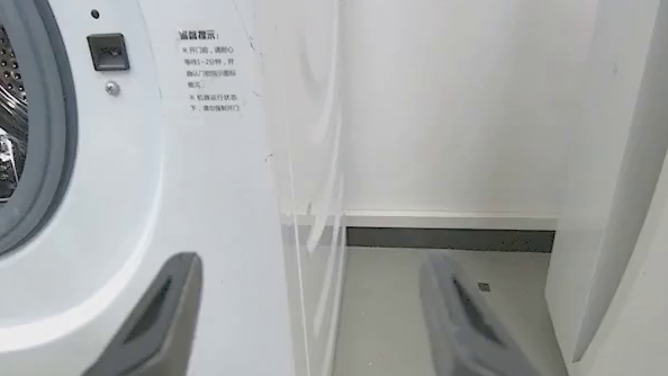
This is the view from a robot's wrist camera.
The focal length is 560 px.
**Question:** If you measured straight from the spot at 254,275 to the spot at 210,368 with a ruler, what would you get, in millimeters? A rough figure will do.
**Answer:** approx 109 mm

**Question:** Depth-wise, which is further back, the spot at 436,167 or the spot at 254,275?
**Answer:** Looks like the spot at 436,167.

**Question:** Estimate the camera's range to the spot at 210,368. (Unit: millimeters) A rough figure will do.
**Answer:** It's about 434 mm away.

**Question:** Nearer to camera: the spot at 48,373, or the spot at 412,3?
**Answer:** Closer: the spot at 48,373

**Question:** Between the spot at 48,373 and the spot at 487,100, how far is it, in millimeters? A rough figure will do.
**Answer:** roughly 672 mm

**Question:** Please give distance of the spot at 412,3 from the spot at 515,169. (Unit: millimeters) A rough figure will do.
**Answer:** Approximately 300 mm.

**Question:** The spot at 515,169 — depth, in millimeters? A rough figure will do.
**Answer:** About 887 mm from the camera.

